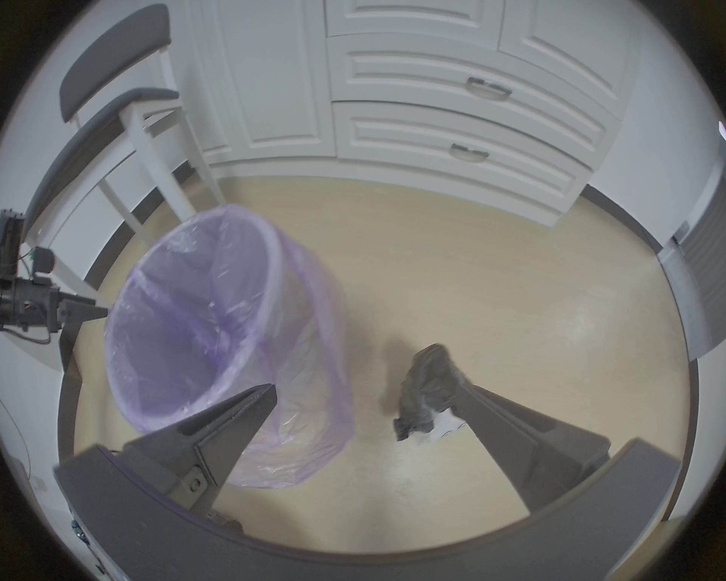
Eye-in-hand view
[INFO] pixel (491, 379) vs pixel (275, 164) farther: Pixel (275, 164)
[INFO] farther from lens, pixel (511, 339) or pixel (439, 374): Pixel (511, 339)
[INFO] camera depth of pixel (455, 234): 19.3 in
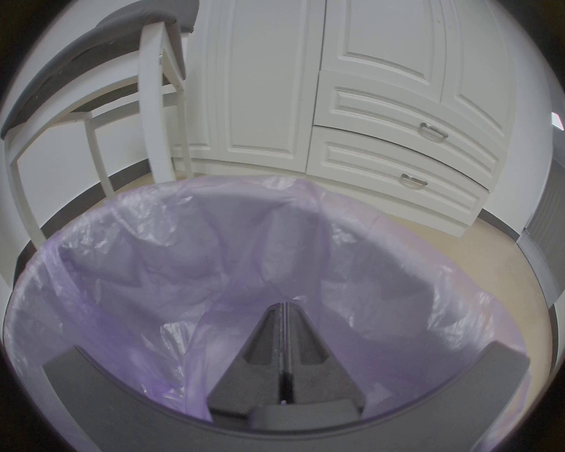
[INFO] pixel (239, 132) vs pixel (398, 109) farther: Pixel (239, 132)
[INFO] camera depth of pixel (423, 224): 20.0 in
